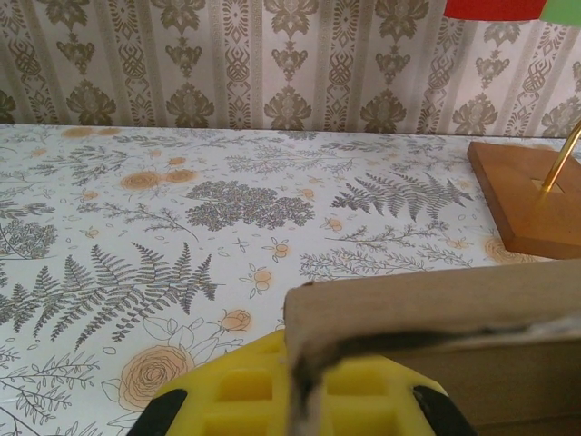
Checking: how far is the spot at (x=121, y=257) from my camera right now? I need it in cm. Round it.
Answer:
28 centimetres.
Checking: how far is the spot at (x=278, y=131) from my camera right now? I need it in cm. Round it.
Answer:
51 centimetres.
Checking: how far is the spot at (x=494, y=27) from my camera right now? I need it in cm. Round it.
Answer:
46 centimetres.
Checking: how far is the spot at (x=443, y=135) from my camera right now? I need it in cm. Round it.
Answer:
53 centimetres.
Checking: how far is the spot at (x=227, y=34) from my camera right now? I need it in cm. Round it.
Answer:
46 centimetres.
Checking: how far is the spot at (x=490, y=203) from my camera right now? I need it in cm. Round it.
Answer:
36 centimetres.
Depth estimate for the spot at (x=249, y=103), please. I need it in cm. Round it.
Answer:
51 centimetres.
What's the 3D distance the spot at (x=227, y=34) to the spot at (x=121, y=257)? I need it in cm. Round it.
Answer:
33 centimetres.
